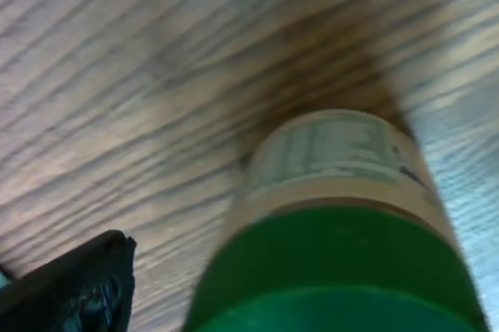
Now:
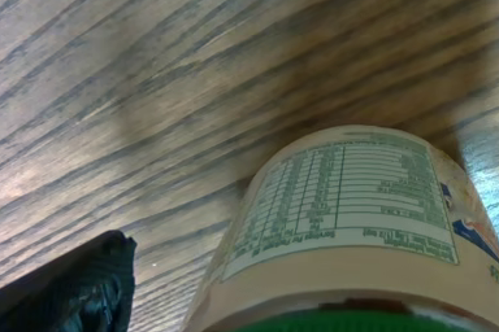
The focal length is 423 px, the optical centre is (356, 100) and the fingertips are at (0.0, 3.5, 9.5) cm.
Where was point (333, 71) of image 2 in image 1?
[315, 70]
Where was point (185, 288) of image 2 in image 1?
[196, 248]
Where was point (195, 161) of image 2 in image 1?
[208, 141]
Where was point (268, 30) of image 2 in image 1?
[265, 39]
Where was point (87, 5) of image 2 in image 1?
[125, 22]
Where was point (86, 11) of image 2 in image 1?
[124, 26]
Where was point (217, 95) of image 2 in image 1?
[225, 89]
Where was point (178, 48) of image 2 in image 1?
[197, 53]
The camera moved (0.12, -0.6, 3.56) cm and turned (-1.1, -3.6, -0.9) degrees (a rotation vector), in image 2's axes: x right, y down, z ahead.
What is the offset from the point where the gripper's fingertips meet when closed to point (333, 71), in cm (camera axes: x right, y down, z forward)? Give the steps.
Match in image 1: (315, 70)
Lens distortion: small
Corrected for the turn = (315, 70) rotated by (1.1, 3.6, 0.9) degrees = (342, 62)
Shift in x = 342 - 333 = 9 px, too small to triangulate
Depth ≈ 10.7 cm
Right of the camera = (x - centre x) · depth / focal length = (333 - 356) · 10.7 / 423 = -0.6 cm
Down from the camera = (y - centre y) · depth / focal length = (71 - 100) · 10.7 / 423 = -0.7 cm
From the fingertips = (right, down, depth) - fingertips = (-0.6, -0.7, 10.7) - (0.0, 3.5, 9.5) = (-0.6, -4.2, 1.2) cm
Is that point where the fingertips would close? no
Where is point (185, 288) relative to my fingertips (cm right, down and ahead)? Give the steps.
Match in image 1: (196, 248)
Lens distortion: small
Corrected for the turn = (196, 248) rotated by (1.1, 3.6, 0.9) degrees = (224, 234)
Shift in y = 234 - 288 = -54 px
Pixels from centre = 234 - 100 = 134 px
Depth = (focal length · move down - pixels from centre · move ahead) / shift = (423 · (-0.6) - 134 · 3.56) / (-54) = (-253.8 - 477.04) / (-54) = -730.84 / (-54) = 13.5 cm
Right of the camera = (x - centre x) · depth / focal length = (185 - 356) · 13.5 / 423 = -5.5 cm
Down from the camera = (y - centre y) · depth / focal length = (288 - 100) · 13.5 / 423 = 6.0 cm
From the fingertips = (right, down, depth) - fingertips = (-5.5, 6.0, 13.5) - (0.0, 3.5, 9.5) = (-5.5, 2.5, 4.0) cm
Is that point where the fingertips would close? no
